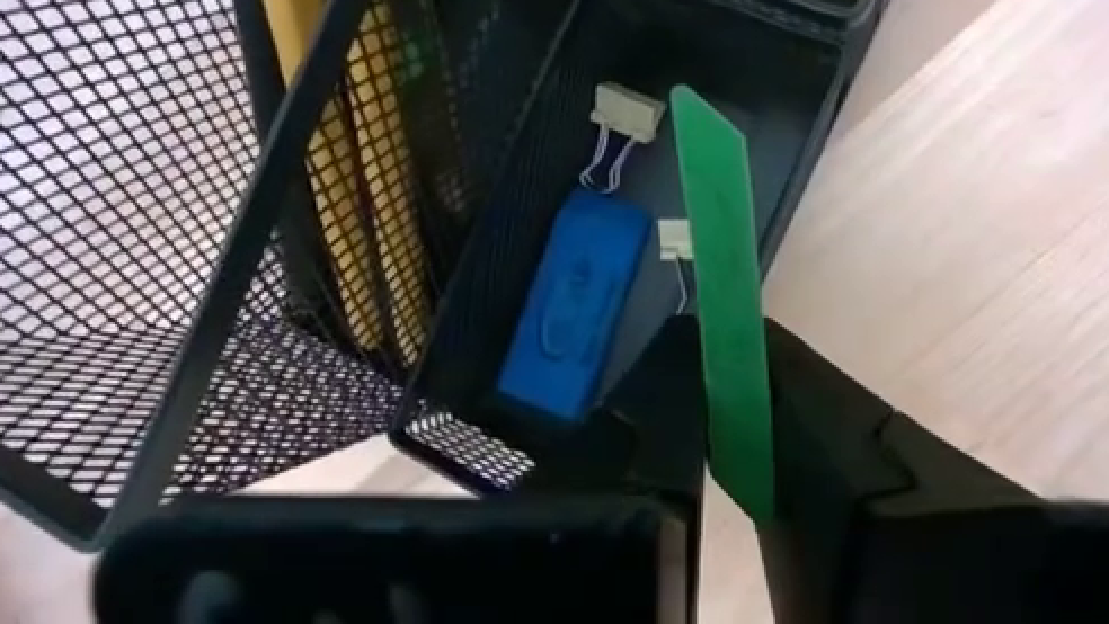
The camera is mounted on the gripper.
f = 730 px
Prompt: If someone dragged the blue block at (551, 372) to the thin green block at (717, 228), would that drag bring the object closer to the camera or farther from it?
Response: closer

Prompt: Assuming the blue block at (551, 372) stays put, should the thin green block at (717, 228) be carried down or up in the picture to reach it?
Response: down

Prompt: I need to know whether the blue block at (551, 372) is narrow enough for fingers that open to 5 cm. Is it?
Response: Yep.

